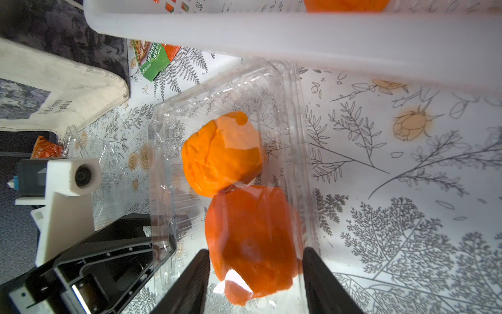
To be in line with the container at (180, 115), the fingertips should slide 102 millimetres to the left.
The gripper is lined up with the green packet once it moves 148 millimetres to the left and 99 millimetres up.
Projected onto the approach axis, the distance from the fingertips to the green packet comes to 236 millimetres.
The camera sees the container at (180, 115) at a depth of 242 millimetres.
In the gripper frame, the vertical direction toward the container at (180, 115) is up.
